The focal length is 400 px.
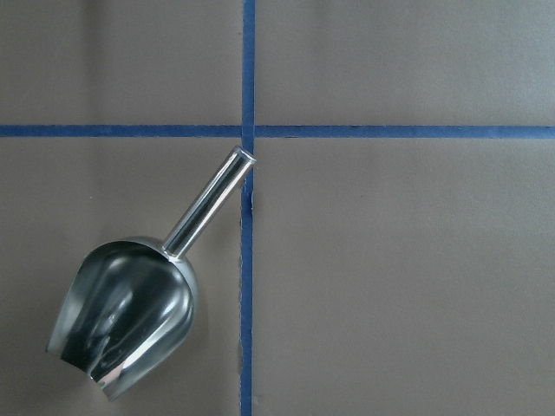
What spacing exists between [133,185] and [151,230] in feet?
0.14

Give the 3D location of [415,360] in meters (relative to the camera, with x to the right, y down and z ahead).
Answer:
(0.117, 0.131, 0.341)

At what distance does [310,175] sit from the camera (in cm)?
33.6

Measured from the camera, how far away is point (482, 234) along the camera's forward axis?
0.33 metres

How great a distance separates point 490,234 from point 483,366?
112mm

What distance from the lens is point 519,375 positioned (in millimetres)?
338

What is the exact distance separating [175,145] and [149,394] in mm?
218

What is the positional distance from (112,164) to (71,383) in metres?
0.20

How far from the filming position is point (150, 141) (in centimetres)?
33.9

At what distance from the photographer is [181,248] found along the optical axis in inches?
11.64

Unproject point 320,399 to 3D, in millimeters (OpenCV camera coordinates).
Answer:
(36, 166, 344)

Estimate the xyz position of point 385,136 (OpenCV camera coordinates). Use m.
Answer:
(0.089, -0.058, 0.333)

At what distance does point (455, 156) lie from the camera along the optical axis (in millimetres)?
332

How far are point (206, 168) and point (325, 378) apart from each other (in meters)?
0.21

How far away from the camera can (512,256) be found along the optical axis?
1.097ft

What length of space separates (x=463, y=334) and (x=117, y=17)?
0.39 m

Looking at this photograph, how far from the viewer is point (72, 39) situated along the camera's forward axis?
1.104ft

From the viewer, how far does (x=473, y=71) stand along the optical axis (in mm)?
328
